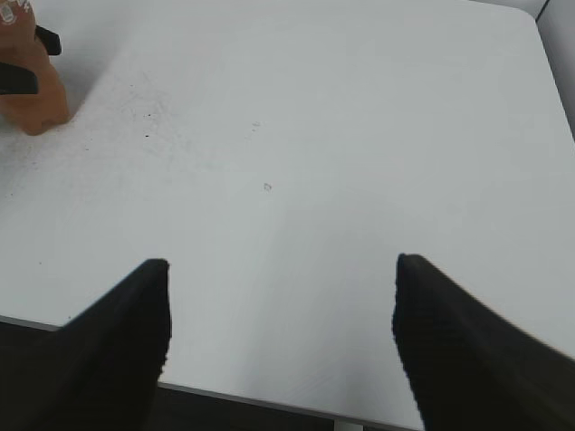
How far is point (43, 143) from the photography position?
0.428 meters

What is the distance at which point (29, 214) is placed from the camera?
0.385m

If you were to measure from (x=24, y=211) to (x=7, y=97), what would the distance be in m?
0.101

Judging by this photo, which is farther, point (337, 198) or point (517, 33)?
point (517, 33)

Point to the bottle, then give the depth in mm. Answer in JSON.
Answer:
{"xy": [45, 104], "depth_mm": 412}

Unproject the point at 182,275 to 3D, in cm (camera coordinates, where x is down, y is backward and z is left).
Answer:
(4.9, -36.6, 8.6)

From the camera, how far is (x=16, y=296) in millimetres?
346

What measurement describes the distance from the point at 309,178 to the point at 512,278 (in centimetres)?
20.1

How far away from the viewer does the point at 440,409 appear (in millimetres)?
93

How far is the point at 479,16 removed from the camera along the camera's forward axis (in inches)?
24.10

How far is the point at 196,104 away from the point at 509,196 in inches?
13.14

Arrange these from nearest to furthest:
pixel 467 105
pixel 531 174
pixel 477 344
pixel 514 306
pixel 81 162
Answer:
pixel 477 344
pixel 514 306
pixel 81 162
pixel 531 174
pixel 467 105

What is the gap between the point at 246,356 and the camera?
1.105 ft

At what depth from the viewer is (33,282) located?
35.4cm

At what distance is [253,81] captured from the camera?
50.2cm

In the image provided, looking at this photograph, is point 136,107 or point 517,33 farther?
point 517,33

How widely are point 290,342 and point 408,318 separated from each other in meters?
0.248

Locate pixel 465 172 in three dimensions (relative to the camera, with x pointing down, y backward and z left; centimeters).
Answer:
(-4.4, -45.4, -18.2)
